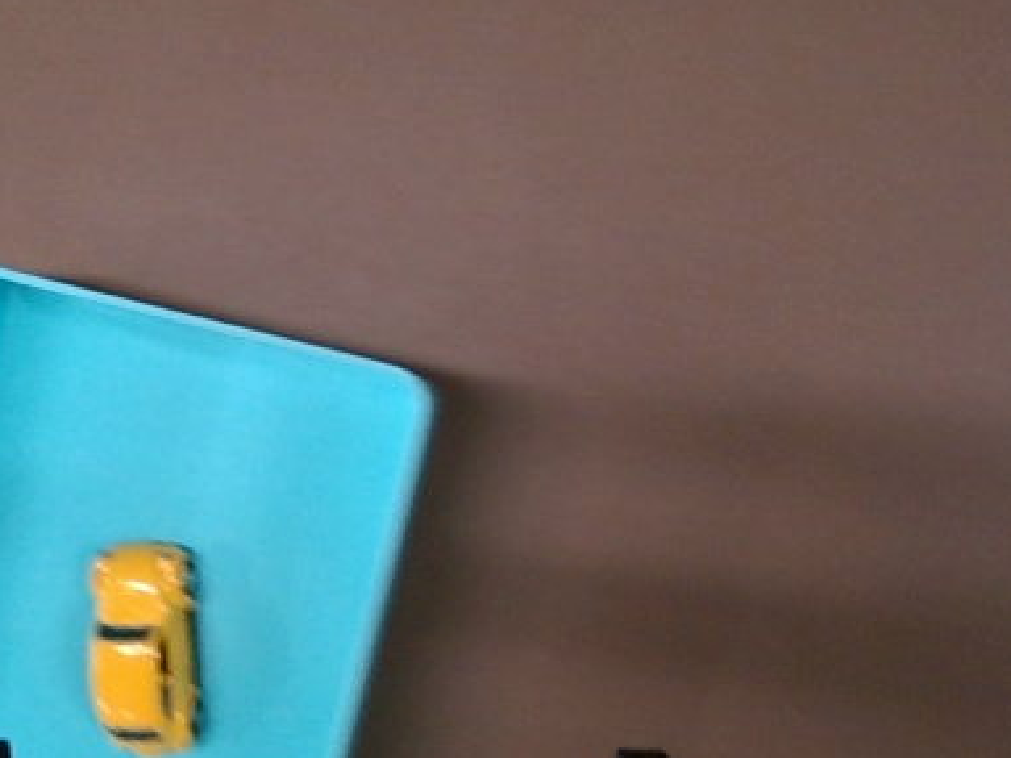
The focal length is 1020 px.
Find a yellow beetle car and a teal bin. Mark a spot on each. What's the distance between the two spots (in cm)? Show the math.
Yellow beetle car: at (146, 693), depth ≈ 47.8 cm
Teal bin: at (30, 422), depth ≈ 51.0 cm
Offset across the image ≈ 14.3 cm
Depth offset = 51.0 - 47.8 = 3.2 cm
Total distance = √(offset across the image² + depth offset²) = √(14.3² + 3.2²) = 14.7 cm
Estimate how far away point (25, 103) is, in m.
0.502
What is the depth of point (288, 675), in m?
0.498
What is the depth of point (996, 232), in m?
0.425
